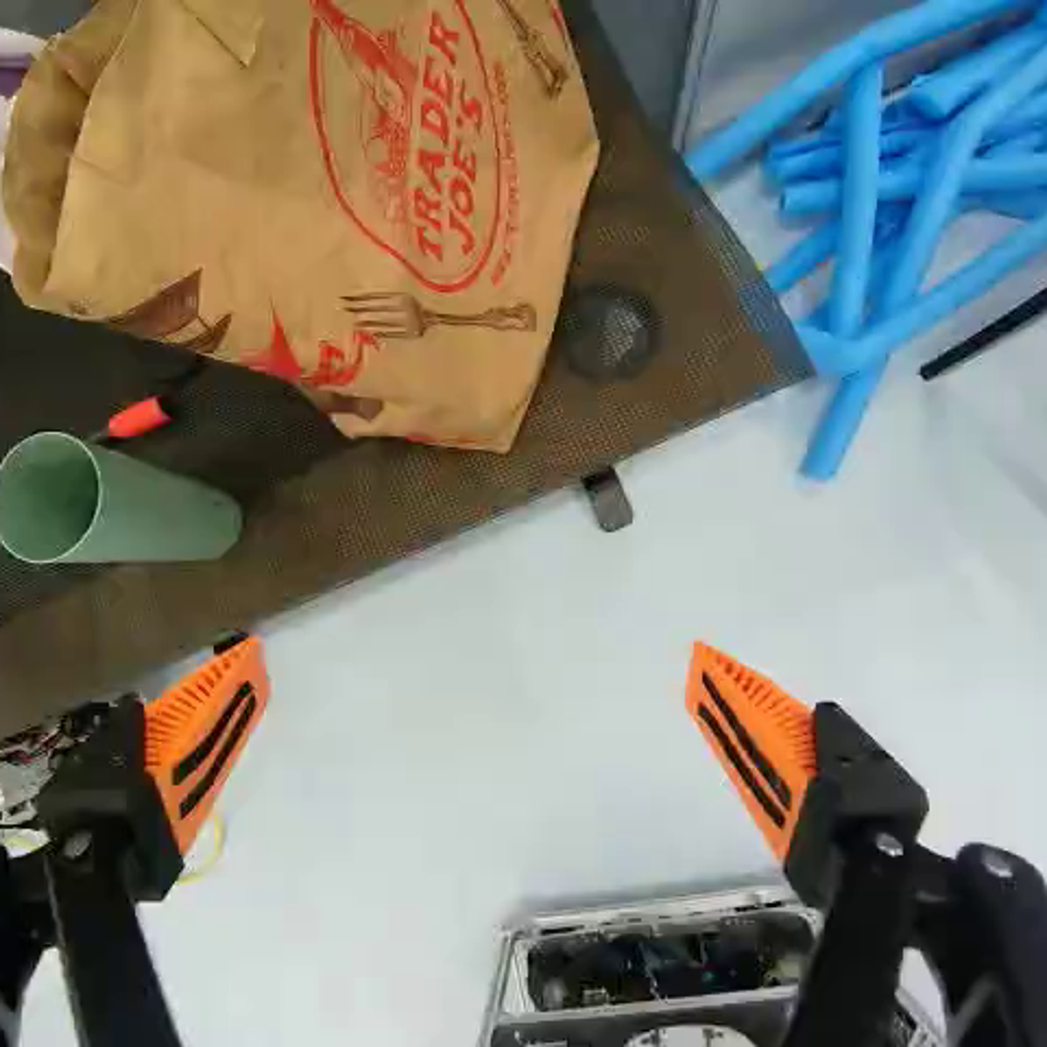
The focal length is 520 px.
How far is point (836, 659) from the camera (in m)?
0.959
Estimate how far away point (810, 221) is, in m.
1.025
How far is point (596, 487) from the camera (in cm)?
103.6
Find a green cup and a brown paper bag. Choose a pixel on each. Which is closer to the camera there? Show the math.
Green cup: pixel (73, 500), depth ≈ 39.6 cm
Brown paper bag: pixel (323, 195), depth ≈ 26.3 cm
Depths: 26.3 < 39.6
Closer to the camera: brown paper bag
